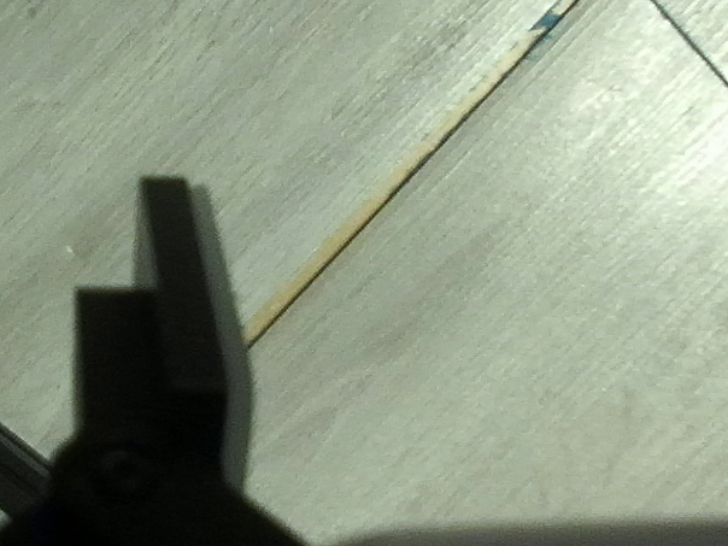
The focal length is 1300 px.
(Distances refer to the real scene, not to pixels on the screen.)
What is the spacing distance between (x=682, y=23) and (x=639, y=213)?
7.7cm

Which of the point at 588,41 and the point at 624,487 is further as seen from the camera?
the point at 624,487

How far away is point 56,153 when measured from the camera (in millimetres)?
473

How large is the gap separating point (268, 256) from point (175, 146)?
5.9 centimetres

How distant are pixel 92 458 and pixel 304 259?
41.9cm

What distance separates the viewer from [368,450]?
1.841 ft

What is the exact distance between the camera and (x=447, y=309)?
1.816 ft

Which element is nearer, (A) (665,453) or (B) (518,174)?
(B) (518,174)

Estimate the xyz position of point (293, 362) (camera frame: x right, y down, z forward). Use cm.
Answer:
(-2.9, 3.6, 53.6)

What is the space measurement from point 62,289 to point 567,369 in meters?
0.219

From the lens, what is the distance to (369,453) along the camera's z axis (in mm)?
562

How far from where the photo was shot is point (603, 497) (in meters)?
0.609

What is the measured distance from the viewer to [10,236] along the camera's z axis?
1.562 ft

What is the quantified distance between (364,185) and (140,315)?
0.396 meters

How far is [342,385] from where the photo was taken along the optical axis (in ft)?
1.795

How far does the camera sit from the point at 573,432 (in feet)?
1.948

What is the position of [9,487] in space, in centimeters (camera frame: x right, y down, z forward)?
(-13.8, 8.5, 49.9)

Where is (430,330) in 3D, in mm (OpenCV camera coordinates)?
(25, 23, 554)

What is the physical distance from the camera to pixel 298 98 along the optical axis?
50.2 cm
